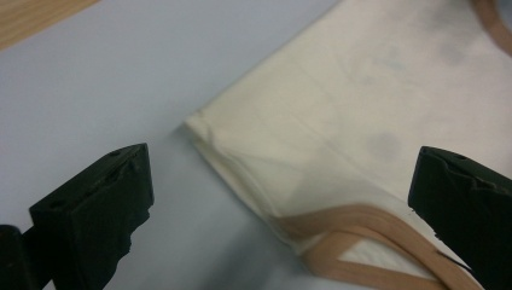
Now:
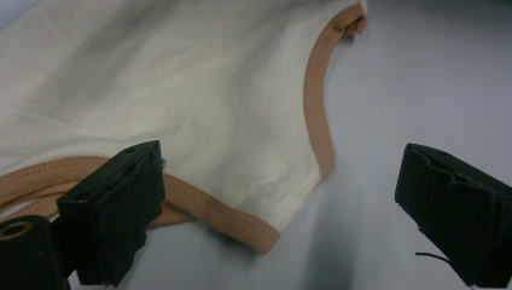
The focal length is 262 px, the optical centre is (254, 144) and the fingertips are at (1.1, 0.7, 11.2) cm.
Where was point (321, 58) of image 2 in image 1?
out of view
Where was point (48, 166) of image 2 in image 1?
[350, 208]
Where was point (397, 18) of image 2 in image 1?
out of view
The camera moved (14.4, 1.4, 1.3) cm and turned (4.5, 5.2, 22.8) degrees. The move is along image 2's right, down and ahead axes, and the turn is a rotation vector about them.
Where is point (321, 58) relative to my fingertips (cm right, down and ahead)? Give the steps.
Match in image 1: out of view, so can't triangulate
Depth by eye ≈ 16.6 cm
Right of the camera = (x - centre x) · depth / focal length = (321 - 254) · 16.6 / 262 = 4.2 cm
Down from the camera = (y - centre y) · depth / focal length = (58 - 144) · 16.6 / 262 = -5.4 cm
From the fingertips = (right, down, depth) - fingertips = (4.2, -5.4, 16.6) - (1.1, 0.7, 11.2) = (3.1, -6.1, 5.4) cm
Between the fingers? no
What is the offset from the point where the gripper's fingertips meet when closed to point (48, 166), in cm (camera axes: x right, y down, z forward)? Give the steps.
Match in image 1: (350, 208)
Lens distortion: small
Without the rotation = (350, 208) rotated by (-4.5, -5.2, -22.8) degrees = (346, 190)
Shift in x = 346 - 48 = 298 px
Pixels from centre = 346 - 254 = 92 px
Depth = (focal length · move right - pixels from centre · move ahead) / shift = (262 · 14.4 - 92 · 1.3) / 298 = (3772.8 - 119.6) / 298 = 3653.2 / 298 = 12.3 cm
Right of the camera = (x - centre x) · depth / focal length = (48 - 254) · 12.3 / 262 = -9.7 cm
Down from the camera = (y - centre y) · depth / focal length = (166 - 144) · 12.3 / 262 = 1.0 cm
From the fingertips = (right, down, depth) - fingertips = (-9.7, 1.0, 12.3) - (1.1, 0.7, 11.2) = (-10.8, 0.3, 1.1) cm
Between the fingers? no
